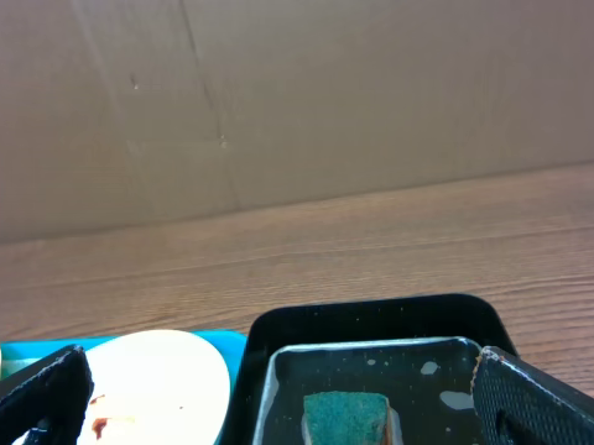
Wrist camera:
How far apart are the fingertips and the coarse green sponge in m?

about 0.182 meters

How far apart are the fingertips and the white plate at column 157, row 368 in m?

about 0.295 meters

